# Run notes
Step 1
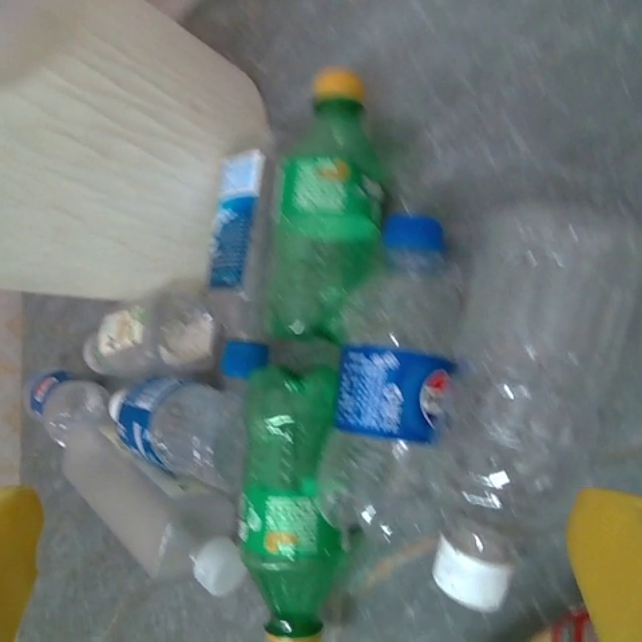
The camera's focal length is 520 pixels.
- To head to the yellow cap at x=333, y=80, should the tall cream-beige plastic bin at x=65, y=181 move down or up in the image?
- Up
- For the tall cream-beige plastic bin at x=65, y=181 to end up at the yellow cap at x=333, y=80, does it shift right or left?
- Right
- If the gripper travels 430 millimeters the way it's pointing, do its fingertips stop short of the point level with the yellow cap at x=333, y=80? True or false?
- False
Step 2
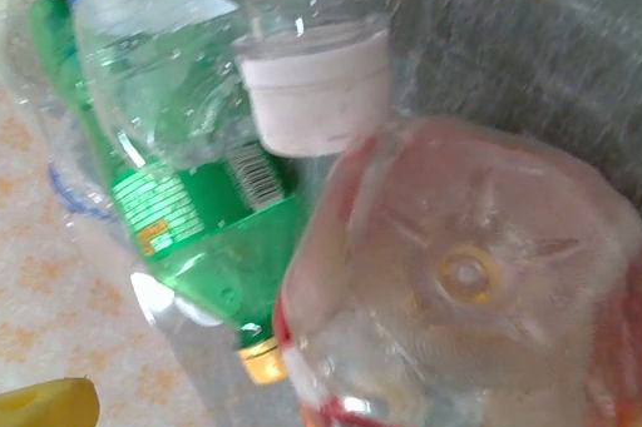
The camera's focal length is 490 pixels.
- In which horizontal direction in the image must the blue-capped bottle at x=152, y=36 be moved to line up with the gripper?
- Right
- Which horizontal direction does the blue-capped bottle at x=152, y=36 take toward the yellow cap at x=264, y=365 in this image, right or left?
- Right
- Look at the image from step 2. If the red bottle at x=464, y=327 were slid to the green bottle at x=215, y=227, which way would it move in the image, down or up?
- Up
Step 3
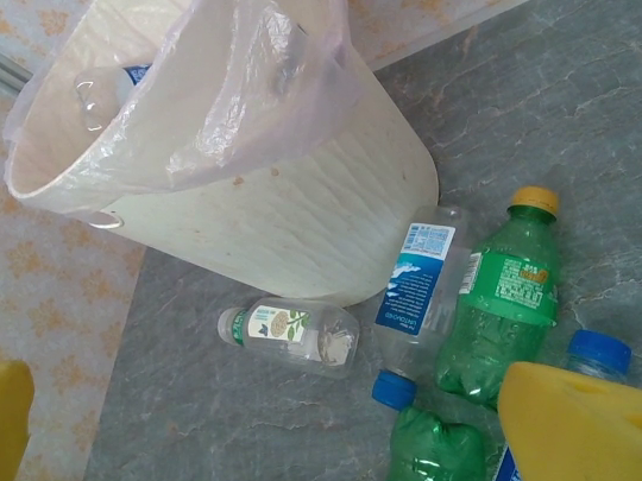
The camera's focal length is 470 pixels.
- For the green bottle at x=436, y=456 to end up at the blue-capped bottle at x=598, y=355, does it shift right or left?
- Right
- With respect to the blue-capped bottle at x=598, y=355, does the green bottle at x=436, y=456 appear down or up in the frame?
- Down
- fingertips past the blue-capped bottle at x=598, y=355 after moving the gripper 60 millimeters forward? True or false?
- False
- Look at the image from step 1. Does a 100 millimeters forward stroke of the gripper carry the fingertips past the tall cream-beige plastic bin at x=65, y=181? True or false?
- False
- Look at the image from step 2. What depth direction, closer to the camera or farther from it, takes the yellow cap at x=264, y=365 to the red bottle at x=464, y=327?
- Closer
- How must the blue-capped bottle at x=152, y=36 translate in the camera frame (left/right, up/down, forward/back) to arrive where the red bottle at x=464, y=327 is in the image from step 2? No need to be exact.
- 63 millimeters to the right / 59 millimeters down / 42 millimeters back
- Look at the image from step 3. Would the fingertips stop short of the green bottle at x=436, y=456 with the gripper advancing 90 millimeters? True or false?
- True
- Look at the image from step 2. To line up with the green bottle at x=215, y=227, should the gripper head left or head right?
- Left
